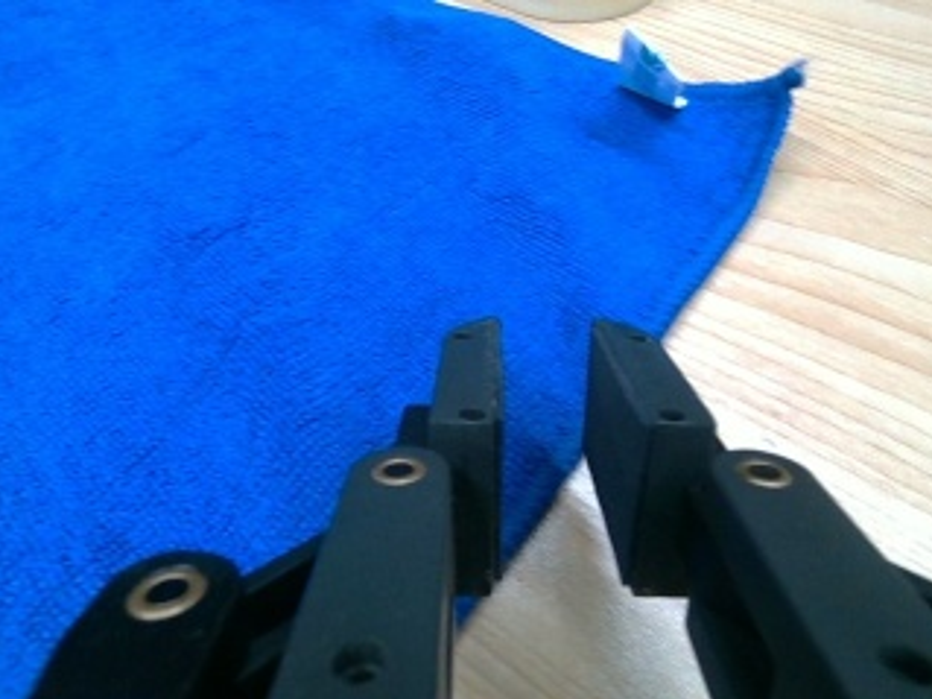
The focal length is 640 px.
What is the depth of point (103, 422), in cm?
11.5
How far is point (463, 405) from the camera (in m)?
0.077
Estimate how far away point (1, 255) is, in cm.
15.1
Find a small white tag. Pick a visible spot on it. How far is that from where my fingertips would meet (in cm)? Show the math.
Where the fingertips would meet: at (542, 387), depth ≈ 11.2 cm
Small white tag: at (647, 71), depth ≈ 17.7 cm
Ahead = object depth - fingertip depth = 17.7 - 11.2 = 6.5 cm
Right of the fingertips ≈ 3.4 cm
Down from the fingertips ≈ -8.4 cm
Total distance = sqrt(ahead^2 + right^2 + down^2) = sqrt(6.5^2 + 3.4^2 + (-8.4)^2) = 11.2 cm
